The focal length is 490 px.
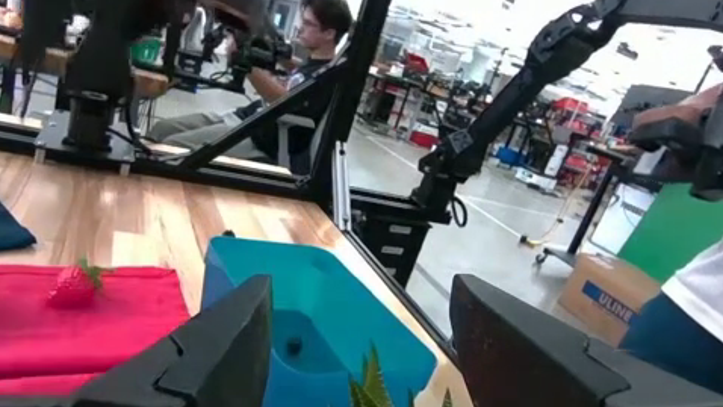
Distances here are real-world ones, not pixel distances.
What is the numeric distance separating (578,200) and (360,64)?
13.981 feet

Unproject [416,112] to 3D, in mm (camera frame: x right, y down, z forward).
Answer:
(510, -852, 4694)

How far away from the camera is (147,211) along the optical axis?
595 millimetres

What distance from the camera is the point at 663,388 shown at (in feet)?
0.205

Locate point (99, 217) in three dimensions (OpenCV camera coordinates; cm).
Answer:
(-29.8, 1.5, 53.5)

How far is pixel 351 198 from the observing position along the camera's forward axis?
0.871 meters

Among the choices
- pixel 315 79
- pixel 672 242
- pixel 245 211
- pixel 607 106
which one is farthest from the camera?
pixel 607 106

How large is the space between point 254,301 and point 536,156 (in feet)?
16.274

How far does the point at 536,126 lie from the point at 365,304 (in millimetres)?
4617

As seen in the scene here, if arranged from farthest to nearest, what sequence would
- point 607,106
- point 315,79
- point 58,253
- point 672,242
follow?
point 607,106 > point 672,242 > point 315,79 > point 58,253

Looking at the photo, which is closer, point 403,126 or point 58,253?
point 58,253

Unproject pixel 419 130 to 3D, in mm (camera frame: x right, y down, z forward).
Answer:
(540, -683, 4706)

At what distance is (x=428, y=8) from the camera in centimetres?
449.6

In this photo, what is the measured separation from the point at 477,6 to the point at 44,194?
447.0 centimetres

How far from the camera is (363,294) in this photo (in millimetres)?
426

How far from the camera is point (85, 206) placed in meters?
0.548

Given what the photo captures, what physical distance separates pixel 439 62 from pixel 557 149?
4.414ft

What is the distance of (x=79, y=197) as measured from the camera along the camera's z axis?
568 millimetres

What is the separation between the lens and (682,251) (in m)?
3.174

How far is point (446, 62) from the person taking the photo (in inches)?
182.56

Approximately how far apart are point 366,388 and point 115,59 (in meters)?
0.572
